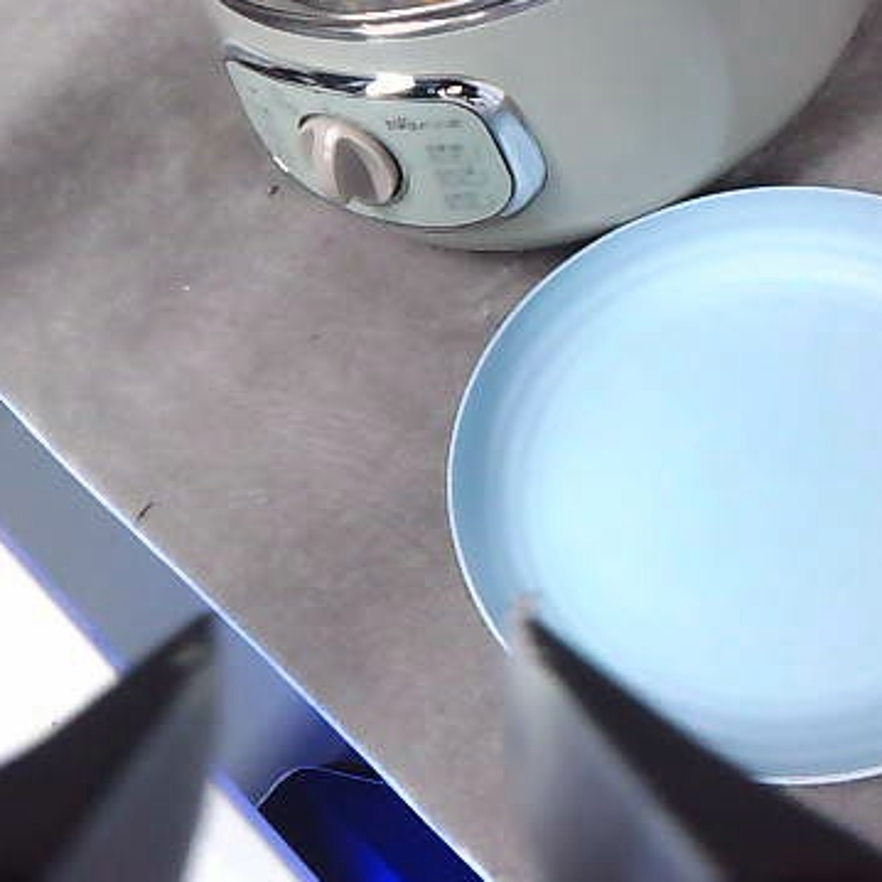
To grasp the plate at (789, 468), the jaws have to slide right.
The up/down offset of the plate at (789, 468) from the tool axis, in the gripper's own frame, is 7 cm down.
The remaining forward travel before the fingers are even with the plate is 22 cm.
